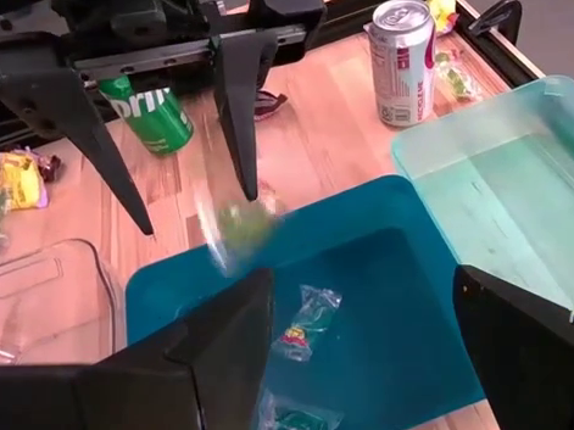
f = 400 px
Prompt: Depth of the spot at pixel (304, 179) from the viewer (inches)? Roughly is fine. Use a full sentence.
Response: The depth of the spot at pixel (304, 179) is 17 in.

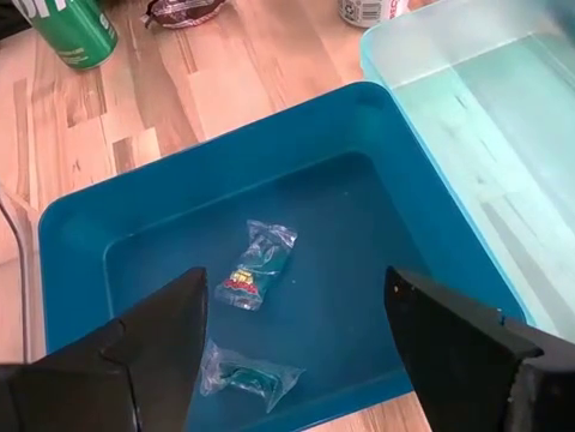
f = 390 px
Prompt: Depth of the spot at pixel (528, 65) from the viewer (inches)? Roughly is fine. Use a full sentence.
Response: The depth of the spot at pixel (528, 65) is 13 in.

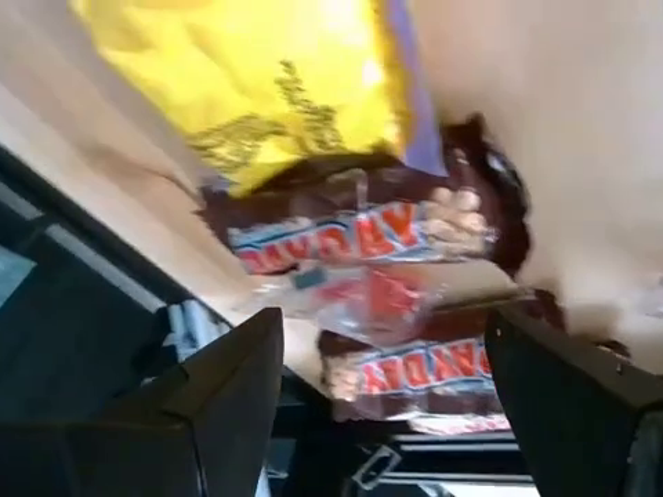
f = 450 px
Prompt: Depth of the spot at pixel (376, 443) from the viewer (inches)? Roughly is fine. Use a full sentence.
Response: The depth of the spot at pixel (376, 443) is 9 in.

